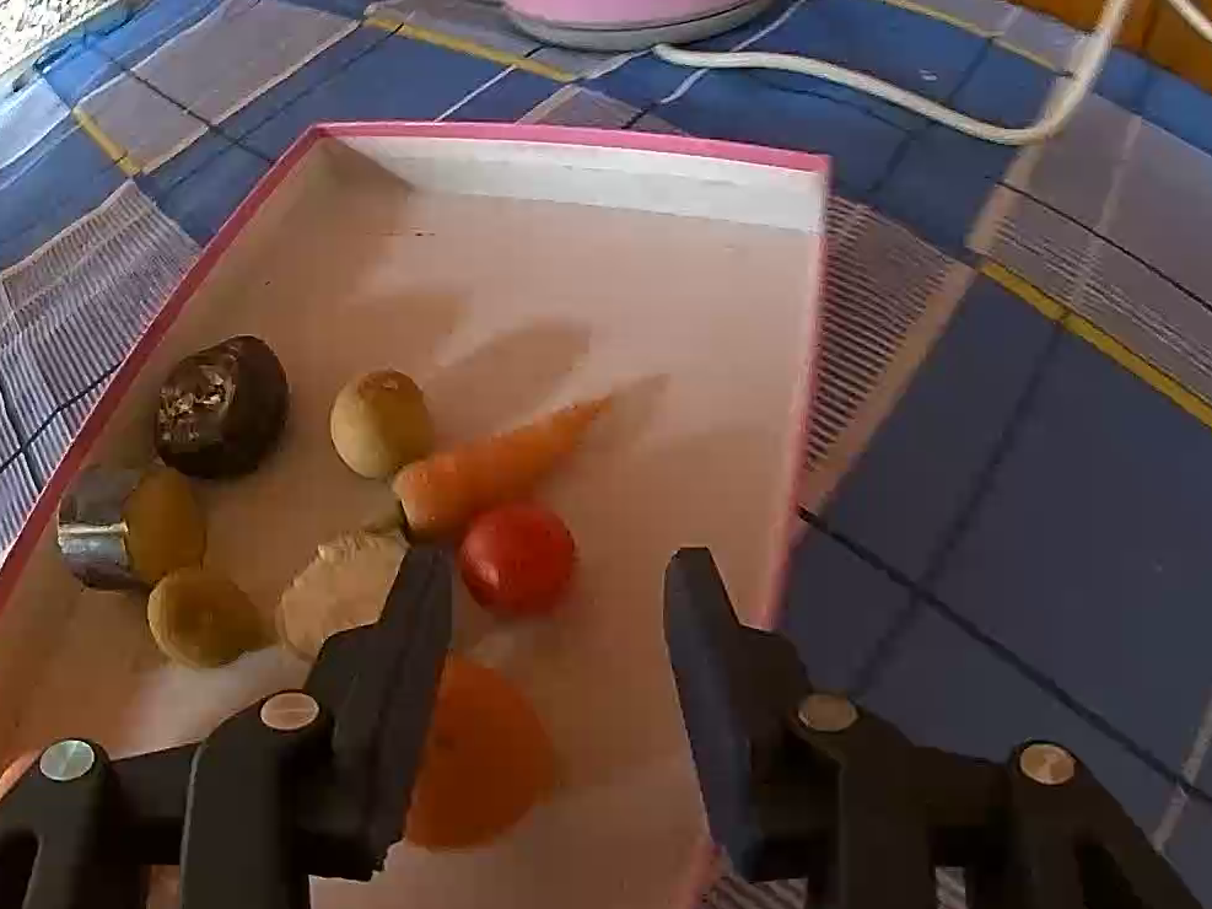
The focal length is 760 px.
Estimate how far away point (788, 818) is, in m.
0.07
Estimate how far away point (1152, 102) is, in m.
0.25
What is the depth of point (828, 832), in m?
0.06
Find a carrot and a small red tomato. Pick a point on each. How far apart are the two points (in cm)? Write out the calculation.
Carrot: pixel (438, 493), depth ≈ 16.8 cm
Small red tomato: pixel (521, 553), depth ≈ 15.4 cm
Gap across the image ≈ 2.2 cm
Depth gap = 16.8 - 15.4 = 1.4 cm
Distance = √(gap across the image² + depth gap²) = √(2.2² + 1.4²) = 2.6 cm
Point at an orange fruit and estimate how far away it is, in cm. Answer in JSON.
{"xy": [486, 753], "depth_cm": 11.8}
